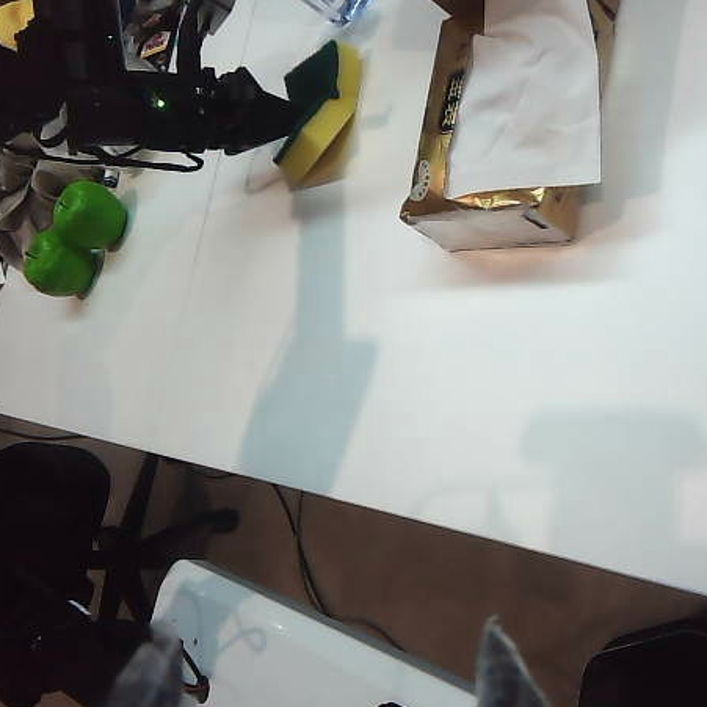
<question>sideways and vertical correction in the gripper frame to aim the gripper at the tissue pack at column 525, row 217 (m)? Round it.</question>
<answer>Right by 0.07 metres, down by 0.06 metres.</answer>
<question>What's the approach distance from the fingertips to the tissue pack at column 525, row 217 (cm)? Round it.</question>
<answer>About 32 centimetres.</answer>
